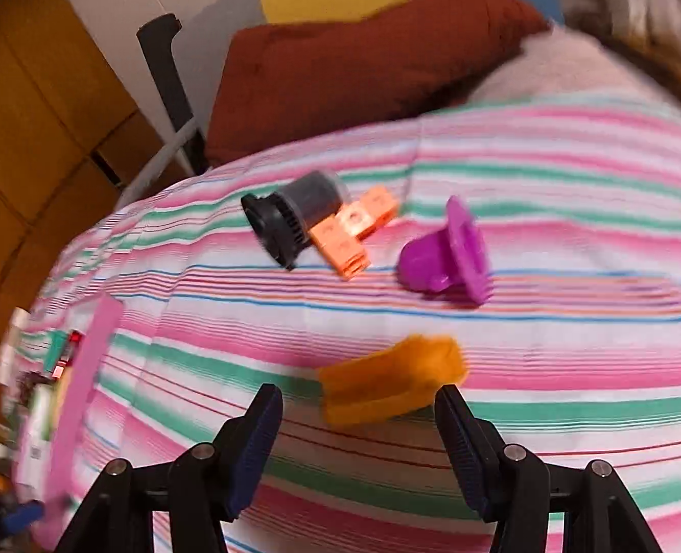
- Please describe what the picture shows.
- The picture shows a black two-fingered gripper above a striped cloth on which lie an orange piece of soft material, a purple object with a flared rim, orange bricks, and a grey and black cylindrical object, with a reddish-brown cushion behind them.
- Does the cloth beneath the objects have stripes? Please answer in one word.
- Yes
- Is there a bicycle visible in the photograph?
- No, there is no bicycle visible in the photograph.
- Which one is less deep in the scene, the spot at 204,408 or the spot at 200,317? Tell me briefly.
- the spot at 204,408
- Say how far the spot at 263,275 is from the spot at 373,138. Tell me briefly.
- 18.3cm
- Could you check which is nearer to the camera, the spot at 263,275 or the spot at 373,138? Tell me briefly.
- Pretty sure it's the spot at 263,275.
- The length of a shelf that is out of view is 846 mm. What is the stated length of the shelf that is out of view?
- 846 mm
